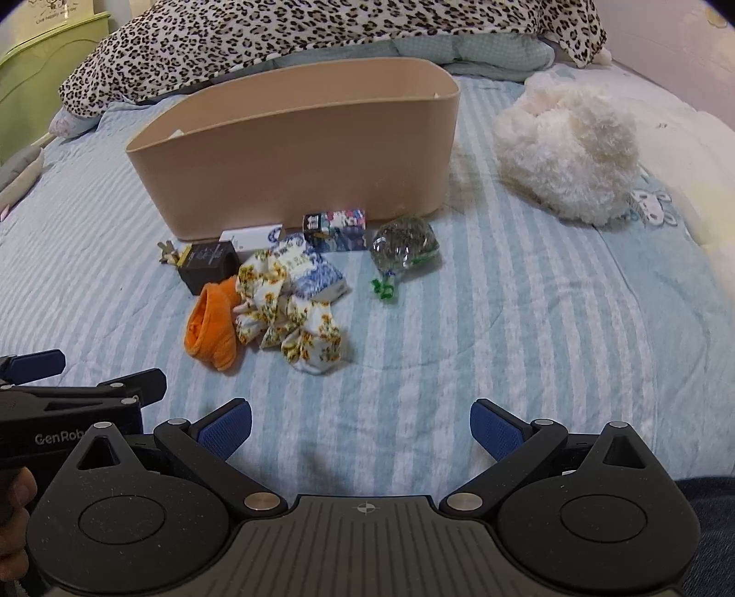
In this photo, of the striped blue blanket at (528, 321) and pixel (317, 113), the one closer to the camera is pixel (317, 113).
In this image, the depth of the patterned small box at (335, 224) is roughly 27 cm.
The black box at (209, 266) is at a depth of 24 cm.
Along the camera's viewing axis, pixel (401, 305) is 25 cm out.
